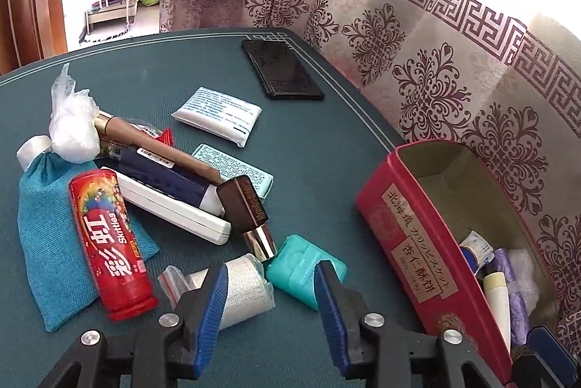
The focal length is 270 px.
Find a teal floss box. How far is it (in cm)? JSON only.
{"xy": [299, 264], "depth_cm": 17.8}
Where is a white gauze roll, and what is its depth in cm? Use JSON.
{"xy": [244, 293], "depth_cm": 14.3}
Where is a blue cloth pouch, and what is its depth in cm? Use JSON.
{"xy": [48, 239], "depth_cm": 13.6}
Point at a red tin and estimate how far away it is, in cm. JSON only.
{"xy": [410, 239], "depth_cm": 17.5}
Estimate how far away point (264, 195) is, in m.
0.20
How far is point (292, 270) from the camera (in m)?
0.17
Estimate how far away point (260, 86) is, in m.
0.32
